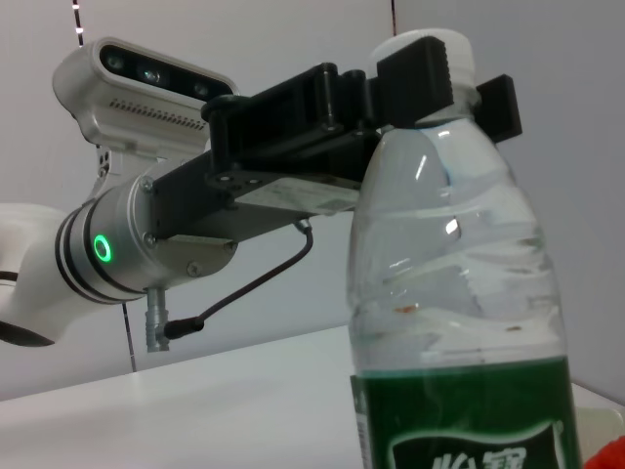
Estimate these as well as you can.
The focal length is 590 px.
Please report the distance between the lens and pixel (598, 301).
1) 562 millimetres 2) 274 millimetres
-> 1) 562 millimetres
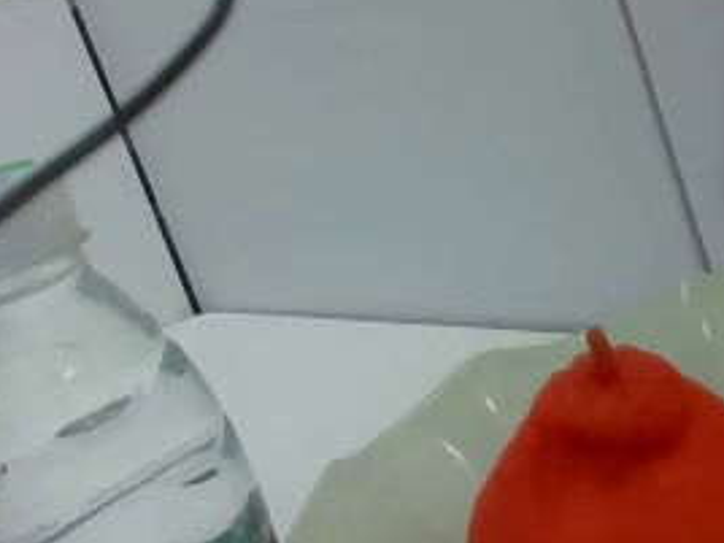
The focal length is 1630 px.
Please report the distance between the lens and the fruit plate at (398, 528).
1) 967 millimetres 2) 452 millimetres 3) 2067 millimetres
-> 2) 452 millimetres
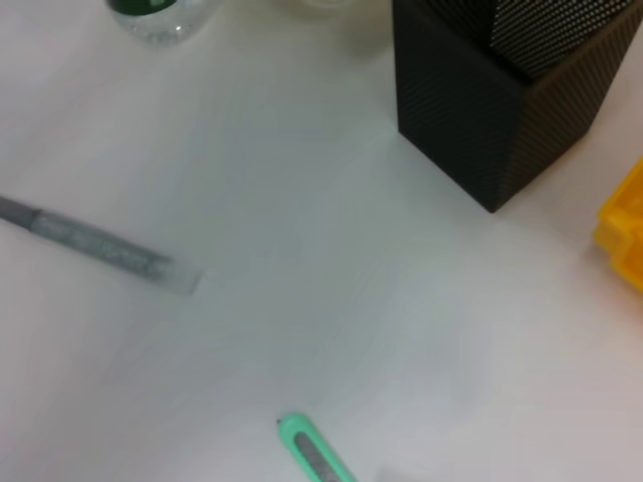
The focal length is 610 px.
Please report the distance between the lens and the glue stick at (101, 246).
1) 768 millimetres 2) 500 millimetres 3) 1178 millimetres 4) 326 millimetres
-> 4) 326 millimetres
